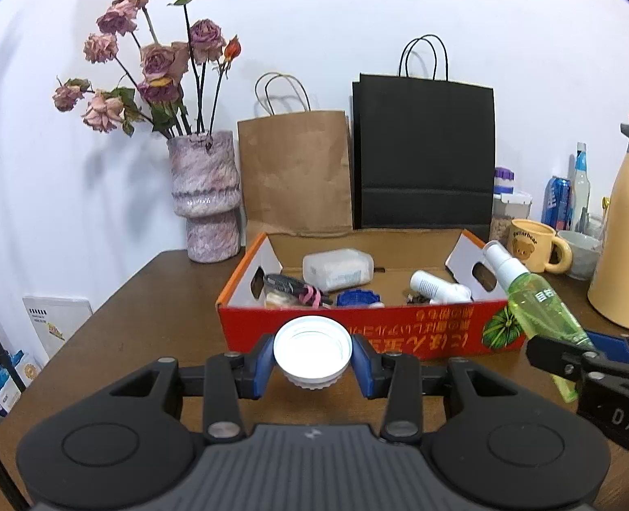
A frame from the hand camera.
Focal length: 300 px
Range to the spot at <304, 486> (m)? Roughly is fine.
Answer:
The depth is 0.04 m.
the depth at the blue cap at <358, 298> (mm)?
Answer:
Estimated at 377 mm.
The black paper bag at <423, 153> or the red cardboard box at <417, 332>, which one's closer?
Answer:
The red cardboard box is closest.
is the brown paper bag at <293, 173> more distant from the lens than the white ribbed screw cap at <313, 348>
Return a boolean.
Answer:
true
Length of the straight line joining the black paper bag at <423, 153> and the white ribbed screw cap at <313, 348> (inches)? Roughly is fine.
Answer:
Best guess: 18 in.
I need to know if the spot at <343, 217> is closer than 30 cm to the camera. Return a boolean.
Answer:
false
